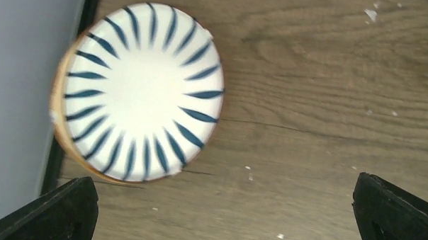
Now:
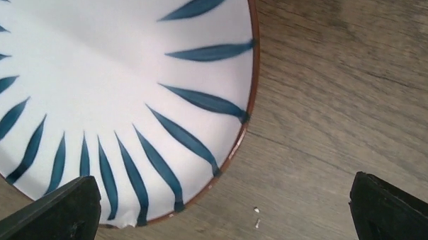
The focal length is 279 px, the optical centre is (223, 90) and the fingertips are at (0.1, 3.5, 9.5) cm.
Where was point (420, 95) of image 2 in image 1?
[306, 79]
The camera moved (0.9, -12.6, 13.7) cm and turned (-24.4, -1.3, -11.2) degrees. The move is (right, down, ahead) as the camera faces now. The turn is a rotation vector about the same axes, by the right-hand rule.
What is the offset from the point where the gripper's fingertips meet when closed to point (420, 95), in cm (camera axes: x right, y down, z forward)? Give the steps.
Match in image 1: (306, 79)
Lens distortion: small
Without the rotation = (306, 79) rotated by (24.4, 1.3, 11.2) degrees = (335, -30)
Parallax in y = -30 - 95 = -125 px
Pixels from centre = -30 - 90 = -120 px
Depth = (focal length * move down - pixels from centre * move ahead) / parallax = (279 * (-12.6) - (-120) * 13.7) / (-125) = (-3515.4 - (-1644)) / (-125) = -1871.4 / (-125) = 15.0 cm
Right of the camera ≈ 10.8 cm
Down from the camera ≈ 0.2 cm
Offset = (right, down, depth) - fingertips = (10.8, 0.2, 15.0) - (0.1, 3.5, 9.5) = (10.7, -3.3, 5.5) cm
If I closed now, would that point be between the fingertips? no
